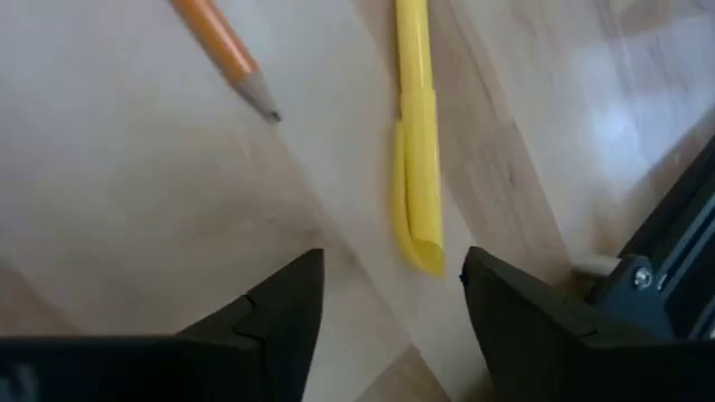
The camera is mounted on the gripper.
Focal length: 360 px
**Question:** Horizontal and vertical move so the jaws point at the yellow pen at column 415, row 145? Answer in a sentence.
**Answer:** Relative to where the gripper currently aims, the yellow pen at column 415, row 145 lies 0.3 inches right and 1.2 inches up.

**Question:** the depth at the yellow pen at column 415, row 145? Answer in a sentence.
**Answer:** The yellow pen at column 415, row 145 lies at roughly 4.7 inches from the camera.

